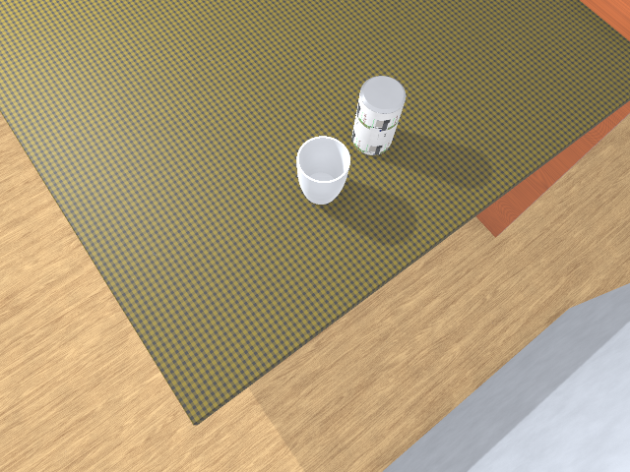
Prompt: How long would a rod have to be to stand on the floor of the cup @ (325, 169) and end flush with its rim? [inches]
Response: 3 inches.

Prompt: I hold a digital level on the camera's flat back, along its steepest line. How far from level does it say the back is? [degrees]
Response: 21°.

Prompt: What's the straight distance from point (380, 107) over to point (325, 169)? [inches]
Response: 5 inches.

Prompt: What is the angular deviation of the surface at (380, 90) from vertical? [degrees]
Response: 90°.

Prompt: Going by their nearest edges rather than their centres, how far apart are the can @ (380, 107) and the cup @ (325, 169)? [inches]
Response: 2 inches.

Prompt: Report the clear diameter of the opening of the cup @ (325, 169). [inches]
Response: 3 inches.

